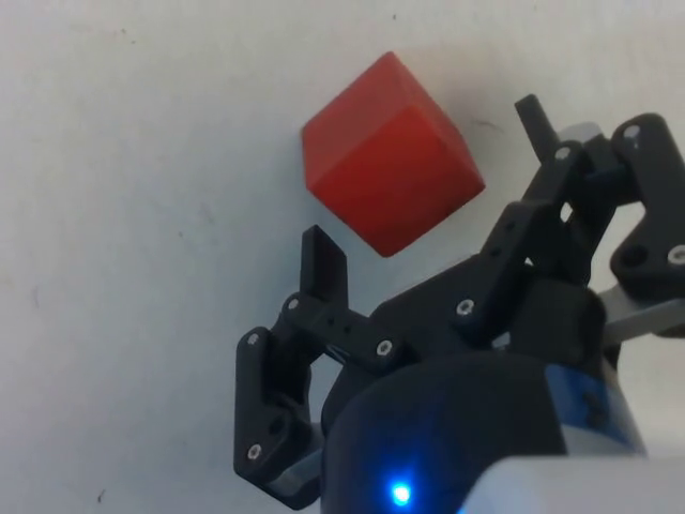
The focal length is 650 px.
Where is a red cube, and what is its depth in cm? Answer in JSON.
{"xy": [389, 163], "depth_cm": 23.4}
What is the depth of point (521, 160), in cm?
29.7
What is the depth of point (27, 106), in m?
0.262
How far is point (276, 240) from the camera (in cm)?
31.2
